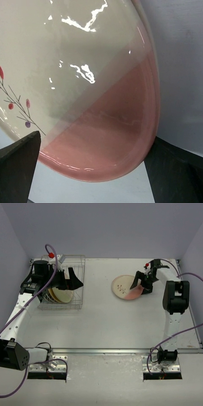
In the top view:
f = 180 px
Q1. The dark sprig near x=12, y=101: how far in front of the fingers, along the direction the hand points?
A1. Approximately 0.053 m.

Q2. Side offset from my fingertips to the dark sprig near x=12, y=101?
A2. Left 0.084 m.

